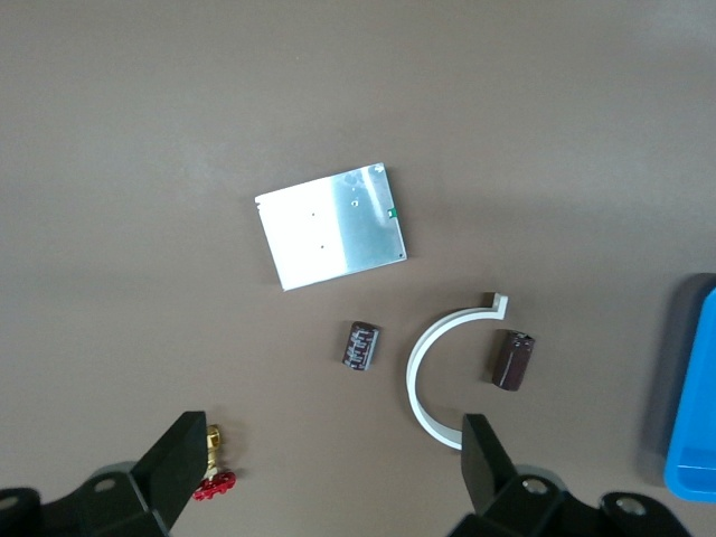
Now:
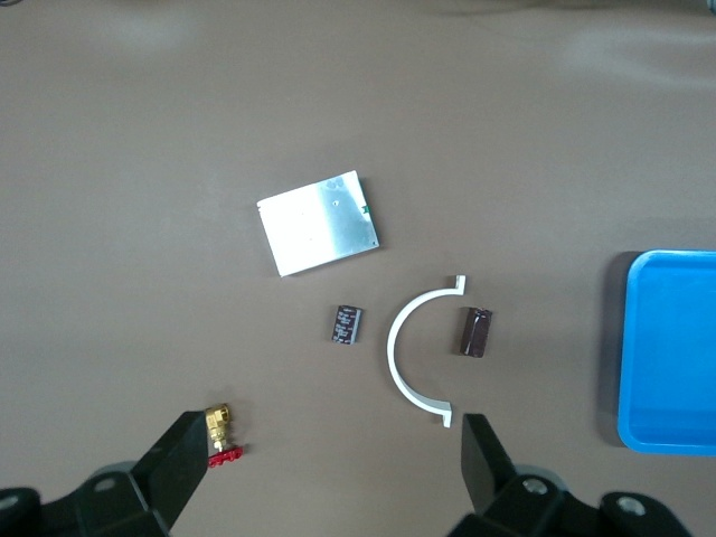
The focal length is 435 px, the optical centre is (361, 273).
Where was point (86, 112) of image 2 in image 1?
[31, 63]
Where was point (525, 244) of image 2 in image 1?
[581, 259]
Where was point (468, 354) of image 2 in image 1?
[502, 385]
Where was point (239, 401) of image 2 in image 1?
[232, 422]
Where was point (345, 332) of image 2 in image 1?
[358, 357]
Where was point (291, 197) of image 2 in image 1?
[299, 193]
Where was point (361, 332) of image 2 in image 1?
[378, 354]
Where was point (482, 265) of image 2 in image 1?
[527, 282]
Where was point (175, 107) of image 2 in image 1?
[149, 64]
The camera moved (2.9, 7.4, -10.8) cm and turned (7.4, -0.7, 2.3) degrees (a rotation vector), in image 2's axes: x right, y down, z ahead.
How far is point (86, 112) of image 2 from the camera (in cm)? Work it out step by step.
Match in image 1: (31, 63)
Lens distortion: small
Corrected for the turn = (31, 63) rotated by (-7.4, 0.7, -2.3) degrees = (49, 142)
Shift in x = 49 - 86 = -37 px
Pixels from centre = 49 - 361 = -312 px
Depth = (focal length * move right - pixels from centre * move ahead) / shift = (435 * 2.9 - (-312) * (-10.8)) / (-37) = (1261.5 - 3369.6) / (-37) = -2108.1 / (-37) = 57.0 cm
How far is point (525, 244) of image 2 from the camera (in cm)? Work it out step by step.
Match in image 1: (581, 259)
Lens distortion: small
Corrected for the turn = (581, 259) rotated by (-7.4, 0.7, -2.3) degrees = (589, 306)
Shift in x = 589 - 525 = 64 px
Pixels from centre = 589 - 361 = 228 px
Depth = (focal length * move right - pixels from centre * move ahead) / shift = (435 * 2.9 - 228 * (-10.8)) / 64 = (1261.5 - (-2462.4)) / 64 = 3723.9 / 64 = 58.2 cm
